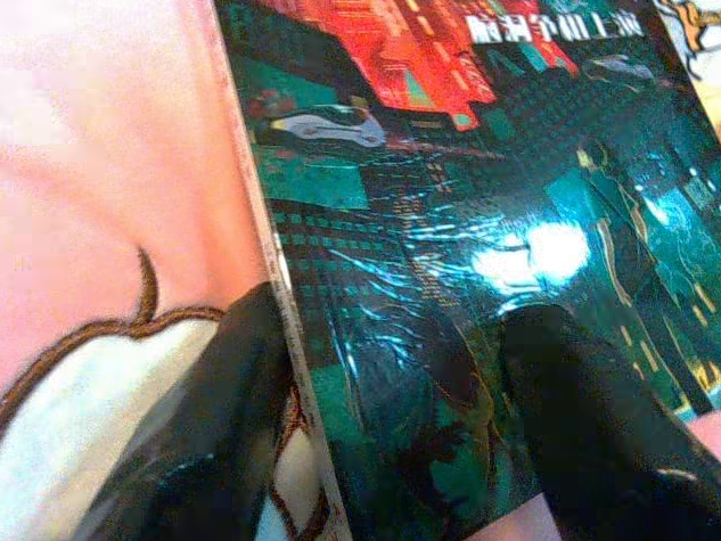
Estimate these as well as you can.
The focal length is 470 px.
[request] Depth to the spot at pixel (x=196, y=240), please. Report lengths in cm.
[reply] 10.3 cm.
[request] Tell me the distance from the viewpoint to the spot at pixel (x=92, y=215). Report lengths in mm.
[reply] 98 mm.
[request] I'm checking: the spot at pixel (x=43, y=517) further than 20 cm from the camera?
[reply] No.
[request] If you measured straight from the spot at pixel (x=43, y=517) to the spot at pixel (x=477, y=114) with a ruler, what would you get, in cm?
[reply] 12.3 cm.
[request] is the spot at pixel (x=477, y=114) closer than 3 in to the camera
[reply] No.
